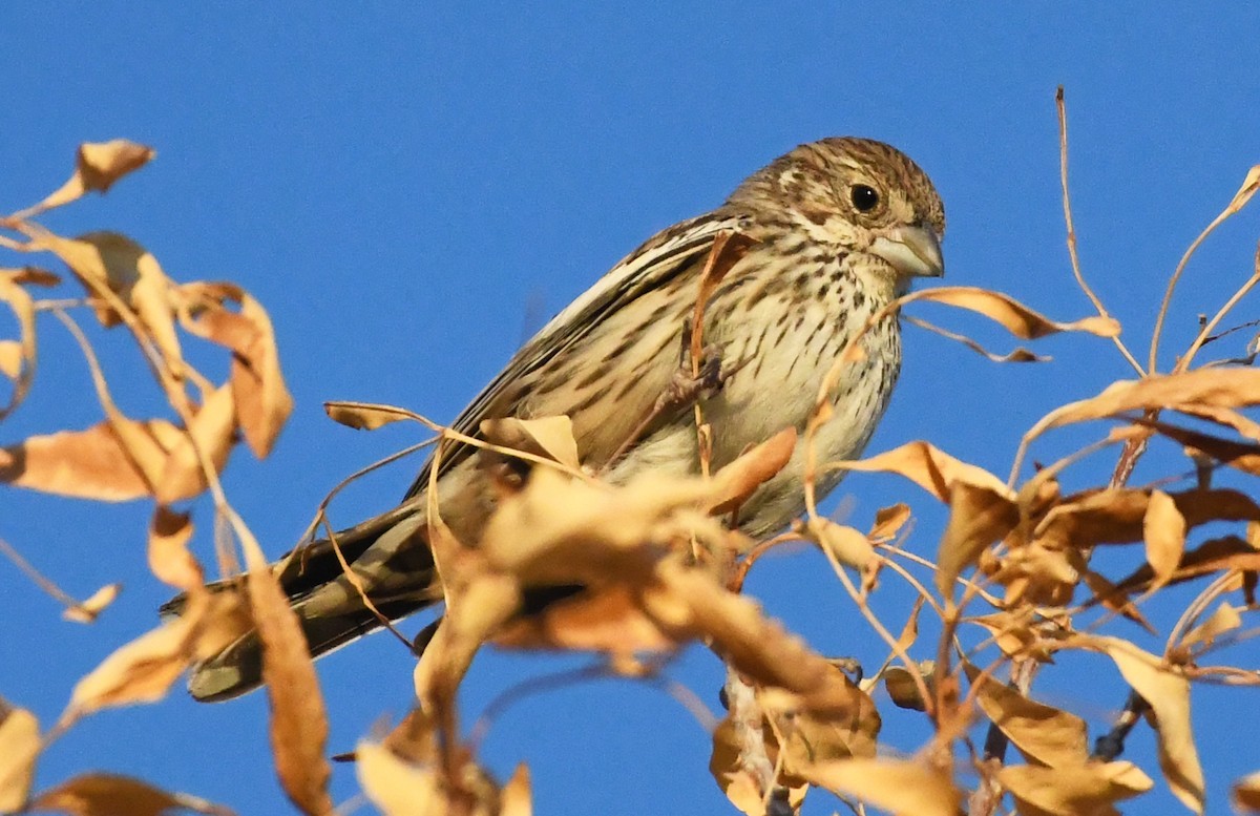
The physical width of the sparrow comes out to 0.050 m.
Along the camera's viewing axis, the sparrow is 0.433 m out.
Based on the photo, the length of the sparrow is estimated at 0.148 m.
